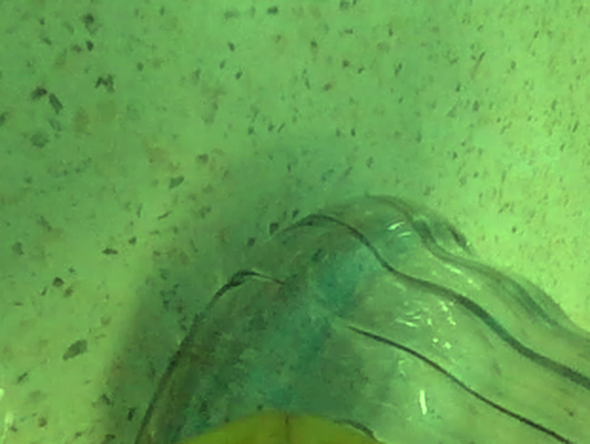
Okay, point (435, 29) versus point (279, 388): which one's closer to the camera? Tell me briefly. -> Point (279, 388).
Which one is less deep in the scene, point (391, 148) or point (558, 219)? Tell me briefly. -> Closer: point (391, 148)
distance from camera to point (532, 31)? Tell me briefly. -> Looks like 0.228 meters.
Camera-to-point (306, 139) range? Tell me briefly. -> Its depth is about 0.156 meters.
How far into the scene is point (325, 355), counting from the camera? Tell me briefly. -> I'd estimate 0.130 meters.
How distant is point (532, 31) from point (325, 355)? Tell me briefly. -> Around 0.145 meters.
